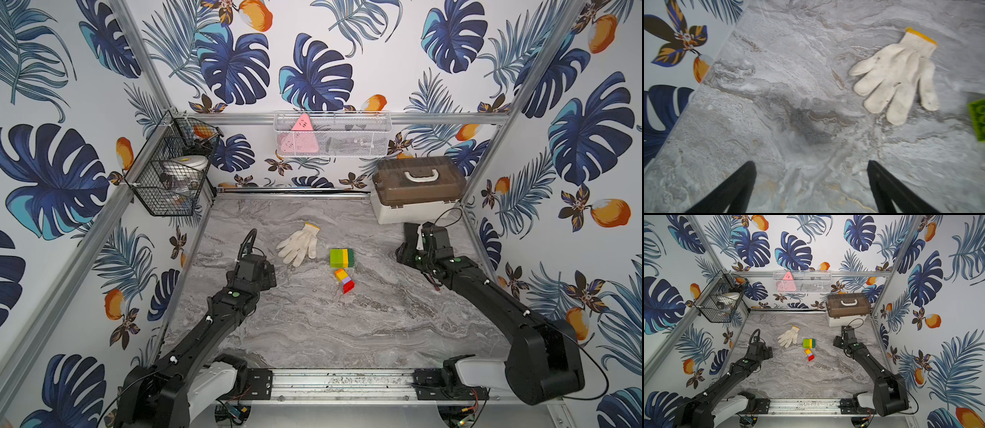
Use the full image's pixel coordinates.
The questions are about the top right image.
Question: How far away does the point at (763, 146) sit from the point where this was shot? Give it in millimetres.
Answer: 209 millimetres.

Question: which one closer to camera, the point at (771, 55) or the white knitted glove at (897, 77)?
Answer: The white knitted glove at (897, 77).

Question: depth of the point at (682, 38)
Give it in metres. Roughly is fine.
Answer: 0.24 metres.

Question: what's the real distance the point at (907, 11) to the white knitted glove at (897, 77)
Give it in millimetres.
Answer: 208 millimetres.

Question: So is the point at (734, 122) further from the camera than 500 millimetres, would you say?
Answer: No.

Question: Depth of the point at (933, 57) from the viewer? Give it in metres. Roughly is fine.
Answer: 0.26 metres.

